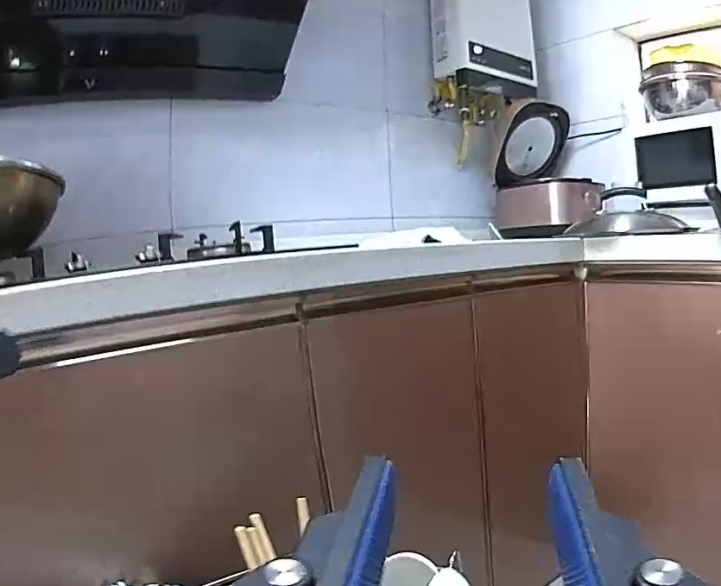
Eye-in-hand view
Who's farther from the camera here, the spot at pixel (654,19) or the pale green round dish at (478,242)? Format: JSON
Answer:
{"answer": null}
Give a pixel on a white counter, and its distance along the optical axis in inches. Format: JSON
Answer:
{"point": [253, 274], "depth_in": 24}
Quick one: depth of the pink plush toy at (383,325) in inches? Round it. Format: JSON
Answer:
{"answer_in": null}
Which is farther from the spot the photo was taken from, the spot at pixel (635,352) or the spot at pixel (704,287)? Format: JSON
Answer:
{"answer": "spot at pixel (635,352)"}
